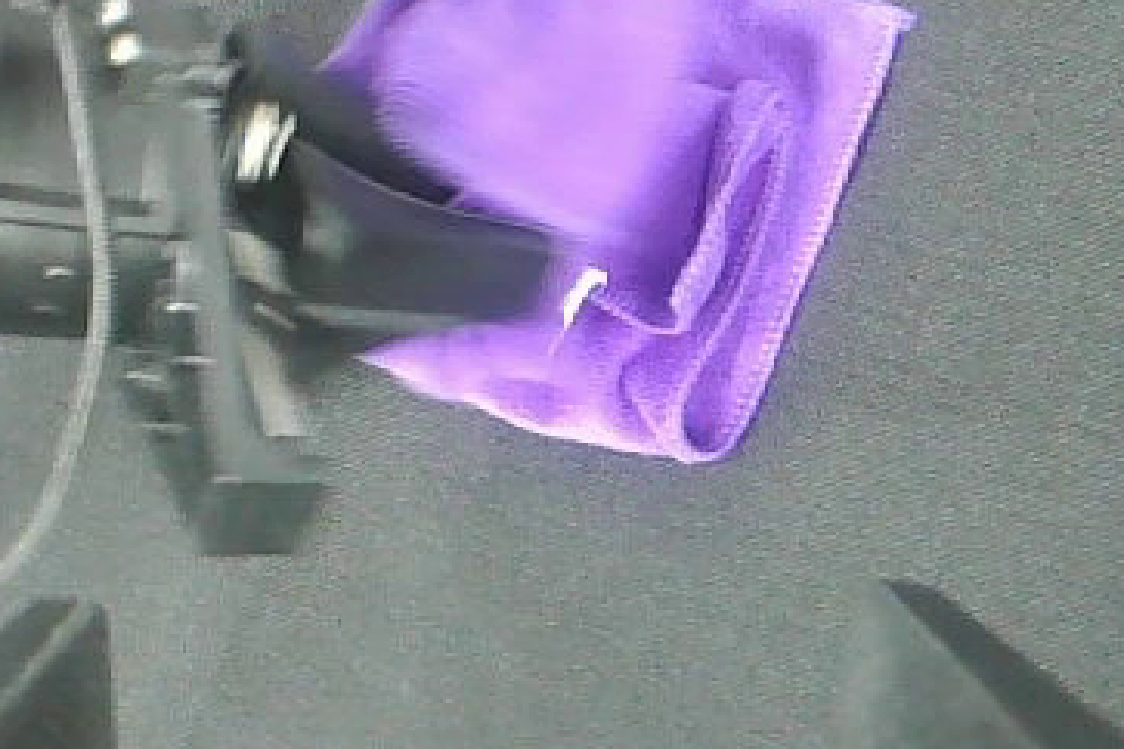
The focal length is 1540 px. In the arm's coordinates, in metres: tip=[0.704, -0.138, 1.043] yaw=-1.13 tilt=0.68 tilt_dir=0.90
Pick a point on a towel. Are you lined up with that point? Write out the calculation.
Towel: pixel (605, 125)
Spot straight below the gripper: (818, 683)
Gap right in the picture ~ -0.045 m
Gap up in the picture ~ 0.141 m
Picture right, in the arm's axes = (cos(yaw), sin(yaw)) = (cos(-1.13), sin(-1.13)) = (0.427, -0.904)
Picture up, in the arm's axes = (-sin(yaw), cos(yaw)) = (0.904, 0.427)
Move = gap right * picture right + gap up * picture up = -0.045 * (0.427, -0.904) + 0.141 * (0.904, 0.427) = (0.108, 0.101) m
Goal = tip + move = (0.704, -0.138) + (0.108, 0.101) = (0.812, -0.037) m
Length of the move = sqrt(0.108**2 + 0.101**2) = 0.148 m
Lined up (within 0.02 m)? 0.148 >= 0.02, so no
